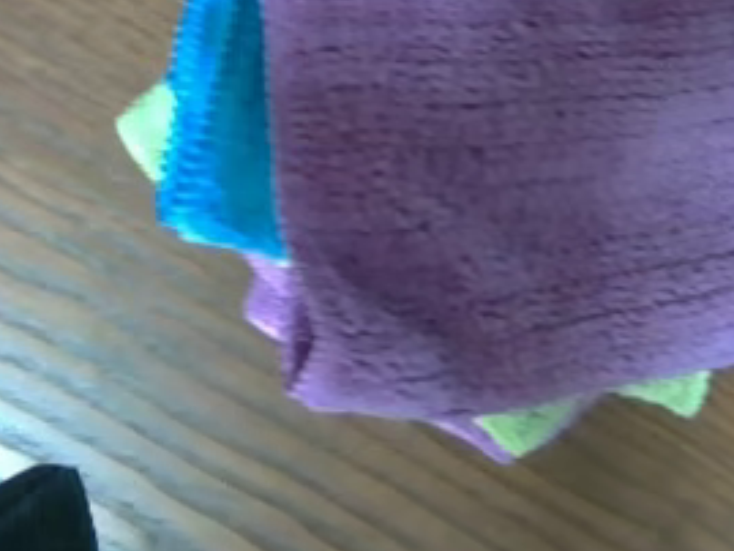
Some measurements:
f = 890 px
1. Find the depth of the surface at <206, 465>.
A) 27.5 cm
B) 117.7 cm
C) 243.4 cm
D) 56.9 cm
A) 27.5 cm
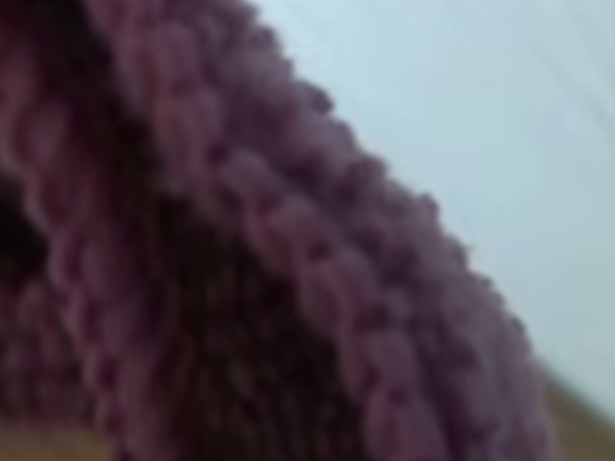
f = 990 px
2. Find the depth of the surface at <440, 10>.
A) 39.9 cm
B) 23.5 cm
A) 39.9 cm
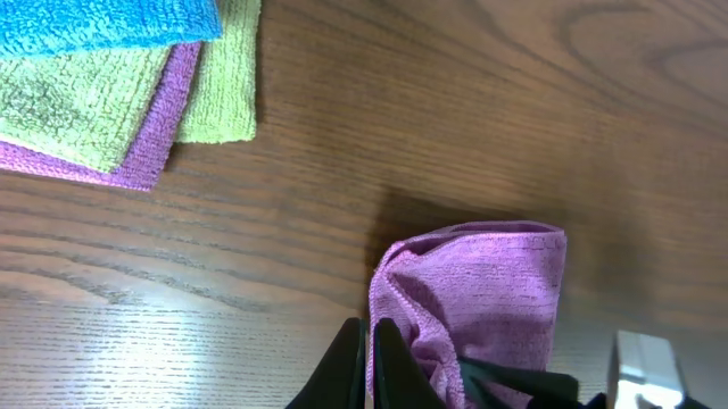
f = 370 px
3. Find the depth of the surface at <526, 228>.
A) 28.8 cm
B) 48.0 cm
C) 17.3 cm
A) 28.8 cm
